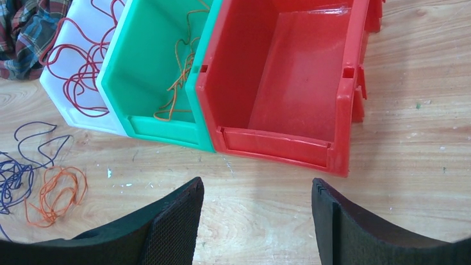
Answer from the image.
**Question:** How far do I need to slide sideways to line up with the red bin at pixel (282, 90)?
**Answer:** 0.018 metres right

**Question:** The red bin — how far ahead of the fingertips along the approach axis?
A: 0.141 metres B: 0.077 metres
**Answer:** A: 0.141 metres

